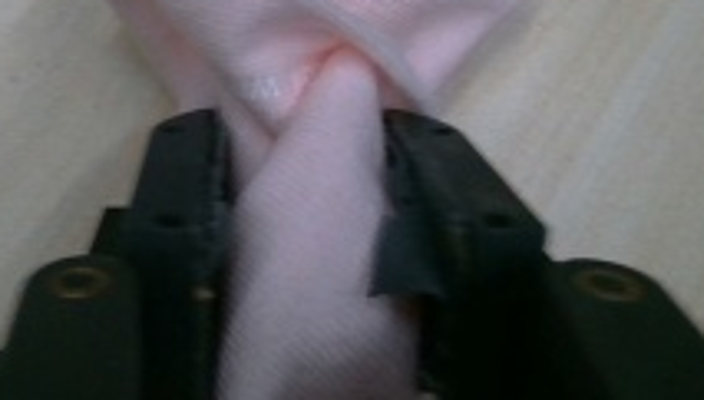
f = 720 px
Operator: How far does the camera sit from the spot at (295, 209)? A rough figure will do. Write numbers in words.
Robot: Three inches
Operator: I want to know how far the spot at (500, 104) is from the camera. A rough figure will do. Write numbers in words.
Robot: Five inches
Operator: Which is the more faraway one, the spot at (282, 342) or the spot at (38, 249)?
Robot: The spot at (38, 249)
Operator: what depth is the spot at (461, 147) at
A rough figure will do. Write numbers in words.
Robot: Four inches
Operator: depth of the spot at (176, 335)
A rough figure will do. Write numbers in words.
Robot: Three inches
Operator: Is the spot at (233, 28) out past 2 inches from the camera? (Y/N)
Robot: Y
